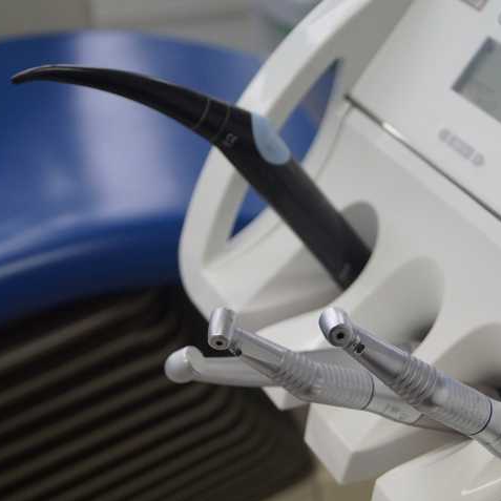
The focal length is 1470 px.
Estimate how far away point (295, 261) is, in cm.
71.8
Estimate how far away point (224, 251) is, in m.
0.74
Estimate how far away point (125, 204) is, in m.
0.83
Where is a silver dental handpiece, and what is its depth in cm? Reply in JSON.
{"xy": [473, 410], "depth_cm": 54.7}
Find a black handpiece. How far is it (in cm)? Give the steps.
Position in the image: (241, 153)
Endpoints: (45, 65), (367, 248)
Apparent size = sqrt((367 - 45)**2 + (248 - 65)**2) = 370 px
Physical size ~ 16.3 cm
Distance from the camera = focal length * physical size / apparent size = 1470 * 16.3 / 370 = 64.8 cm
